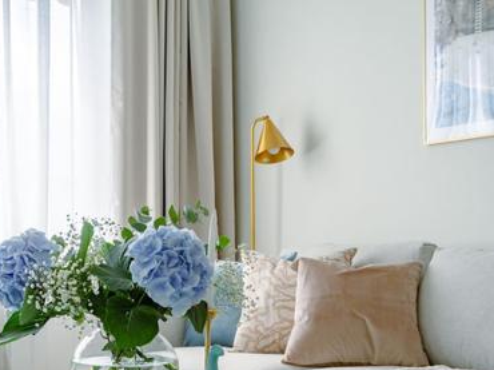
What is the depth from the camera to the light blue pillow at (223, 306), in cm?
213.1
